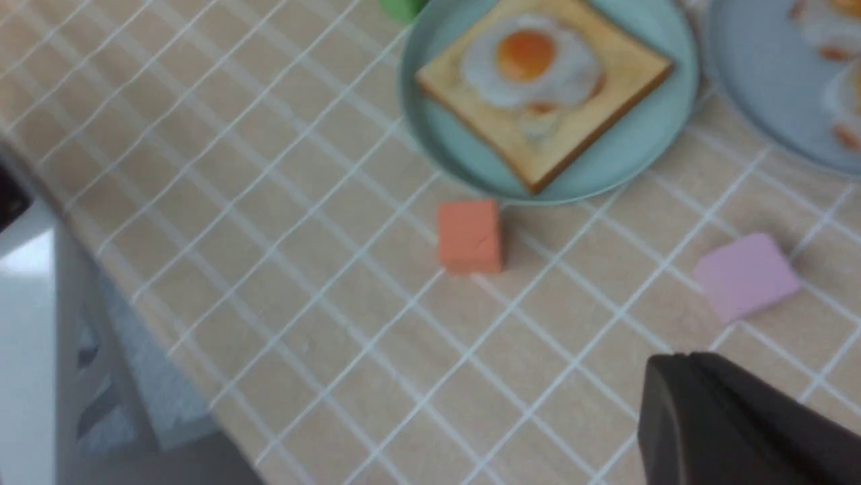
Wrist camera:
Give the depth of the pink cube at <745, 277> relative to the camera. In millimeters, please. It's roughly 314 mm from the lens.
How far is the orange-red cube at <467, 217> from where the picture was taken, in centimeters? Roughly 35.1 cm from the viewpoint.
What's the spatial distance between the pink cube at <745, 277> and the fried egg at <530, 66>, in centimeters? Around 18.0 cm, point to point.
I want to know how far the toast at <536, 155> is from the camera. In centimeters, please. Around 37.3 cm.
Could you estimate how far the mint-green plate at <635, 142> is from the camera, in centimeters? 38.0 cm, roughly.
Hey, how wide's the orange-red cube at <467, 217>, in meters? Something like 0.035 m.
